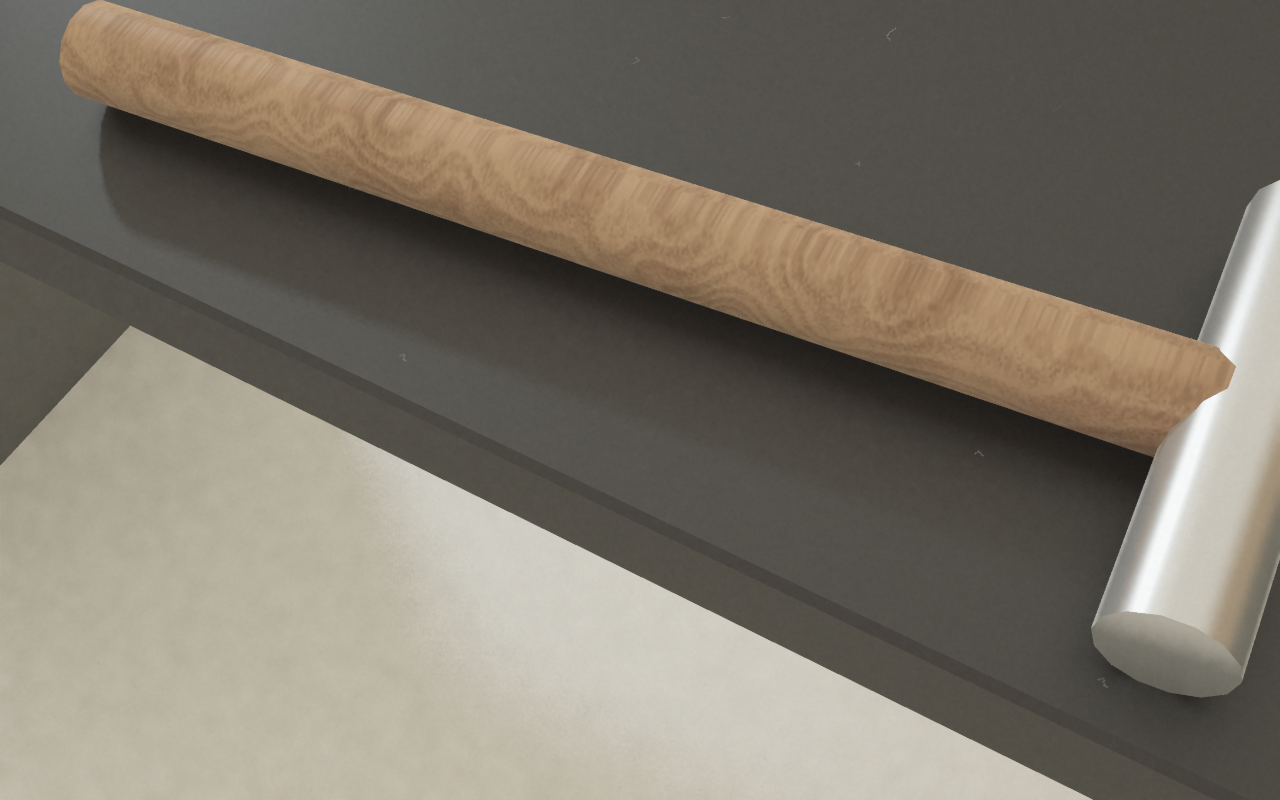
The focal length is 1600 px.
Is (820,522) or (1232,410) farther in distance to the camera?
(820,522)

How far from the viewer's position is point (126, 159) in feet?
1.30

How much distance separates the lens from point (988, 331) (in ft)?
1.04

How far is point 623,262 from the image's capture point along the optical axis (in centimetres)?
34.7

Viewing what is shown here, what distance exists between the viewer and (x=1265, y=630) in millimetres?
302

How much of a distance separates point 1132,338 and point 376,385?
0.16m

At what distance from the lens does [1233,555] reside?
28.3 cm

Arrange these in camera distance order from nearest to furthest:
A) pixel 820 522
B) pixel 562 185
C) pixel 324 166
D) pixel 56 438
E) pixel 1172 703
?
pixel 1172 703 < pixel 820 522 < pixel 562 185 < pixel 324 166 < pixel 56 438

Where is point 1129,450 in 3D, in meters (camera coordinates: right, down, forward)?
(0.100, 0.010, 0.327)

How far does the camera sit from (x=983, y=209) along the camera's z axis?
36.7 centimetres

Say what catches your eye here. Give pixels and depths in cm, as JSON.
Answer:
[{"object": "hammer", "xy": [818, 295], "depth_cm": 32.9}]

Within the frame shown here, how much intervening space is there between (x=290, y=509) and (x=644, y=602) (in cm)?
31.6

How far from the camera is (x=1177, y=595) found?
0.28 metres

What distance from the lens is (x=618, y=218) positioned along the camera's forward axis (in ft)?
1.12

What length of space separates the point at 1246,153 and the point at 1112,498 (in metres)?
0.10

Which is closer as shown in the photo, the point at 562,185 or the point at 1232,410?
the point at 1232,410

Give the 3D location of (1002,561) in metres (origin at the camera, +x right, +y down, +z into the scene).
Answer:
(0.071, 0.032, 0.315)

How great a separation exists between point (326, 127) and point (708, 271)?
3.84 inches
